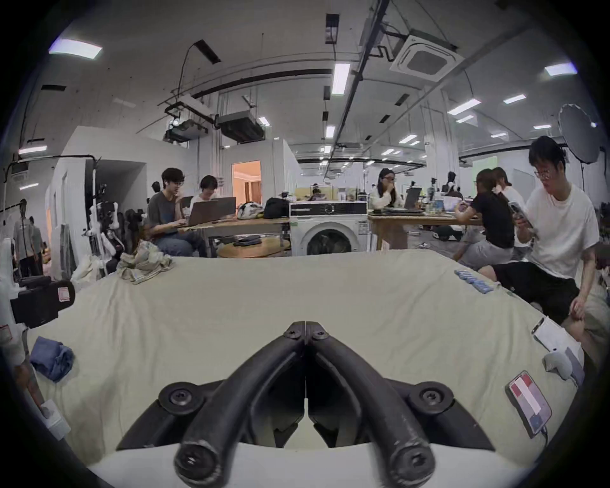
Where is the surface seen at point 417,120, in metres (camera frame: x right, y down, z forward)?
(4.312, -4.708, 4.939)

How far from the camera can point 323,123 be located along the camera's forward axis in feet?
22.001

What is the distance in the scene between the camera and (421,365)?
0.812 feet

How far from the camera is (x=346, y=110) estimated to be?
4396mm

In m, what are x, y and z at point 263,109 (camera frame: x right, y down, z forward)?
(-1.669, -5.479, 5.924)

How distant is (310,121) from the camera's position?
262.51 inches

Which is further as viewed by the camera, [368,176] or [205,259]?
[368,176]

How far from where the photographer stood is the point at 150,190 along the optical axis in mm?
3468

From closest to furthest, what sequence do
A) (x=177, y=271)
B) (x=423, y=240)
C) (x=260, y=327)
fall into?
(x=260, y=327)
(x=177, y=271)
(x=423, y=240)

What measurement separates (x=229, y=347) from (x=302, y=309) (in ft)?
0.727

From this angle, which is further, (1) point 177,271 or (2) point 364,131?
(2) point 364,131

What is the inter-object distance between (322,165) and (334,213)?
7.116m

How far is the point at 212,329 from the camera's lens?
0.384 m

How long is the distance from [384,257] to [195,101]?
4.673 metres

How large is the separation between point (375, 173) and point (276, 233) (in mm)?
7327

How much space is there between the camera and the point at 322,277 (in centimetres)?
69.3

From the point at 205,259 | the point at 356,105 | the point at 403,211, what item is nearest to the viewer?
the point at 205,259

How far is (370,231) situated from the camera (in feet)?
4.472

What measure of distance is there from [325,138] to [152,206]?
761.7 cm

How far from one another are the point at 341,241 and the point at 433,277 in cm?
83.7

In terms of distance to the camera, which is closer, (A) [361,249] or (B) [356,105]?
(A) [361,249]

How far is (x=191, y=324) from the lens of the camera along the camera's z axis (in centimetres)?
39.6

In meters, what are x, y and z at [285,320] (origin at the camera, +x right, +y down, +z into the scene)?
(-0.049, 0.195, 0.434)
